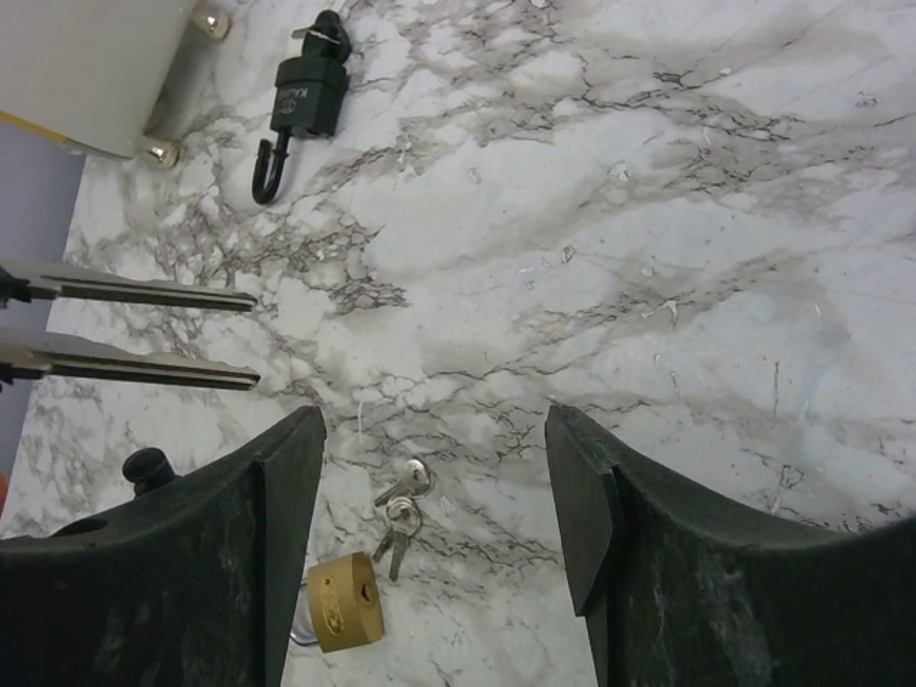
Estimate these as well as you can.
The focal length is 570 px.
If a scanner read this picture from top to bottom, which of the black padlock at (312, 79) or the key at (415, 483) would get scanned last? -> the key
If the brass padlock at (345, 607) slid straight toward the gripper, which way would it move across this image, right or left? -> right
